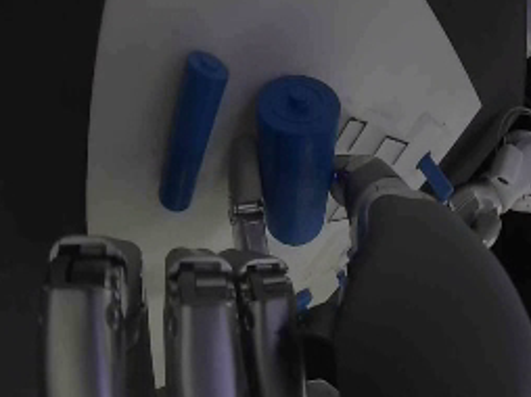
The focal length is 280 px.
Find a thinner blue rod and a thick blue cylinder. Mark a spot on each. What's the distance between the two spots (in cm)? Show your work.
Thinner blue rod: pixel (191, 128), depth ≈ 8.7 cm
Thick blue cylinder: pixel (295, 153), depth ≈ 10.3 cm
Difference in the image plane ≈ 3.5 cm
Depth difference = 10.3 − 8.7 = 1.6 cm
Distance = √(difference in the image plane² + depth difference²) = √(3.5² + 1.6²) = 3.8 cm
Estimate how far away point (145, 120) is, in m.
0.088
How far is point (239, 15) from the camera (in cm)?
8.5
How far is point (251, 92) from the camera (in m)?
0.110
